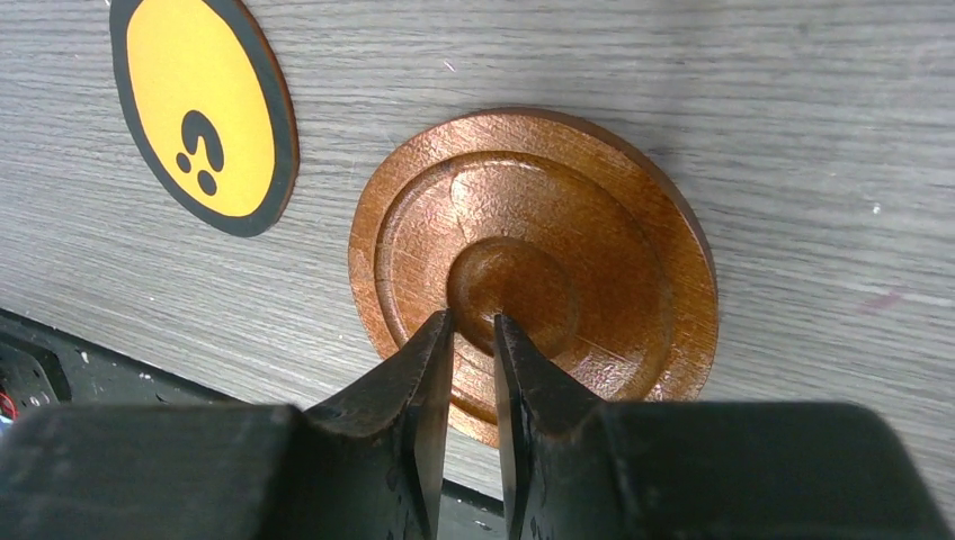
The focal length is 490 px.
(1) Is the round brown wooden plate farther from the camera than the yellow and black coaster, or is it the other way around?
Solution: The yellow and black coaster
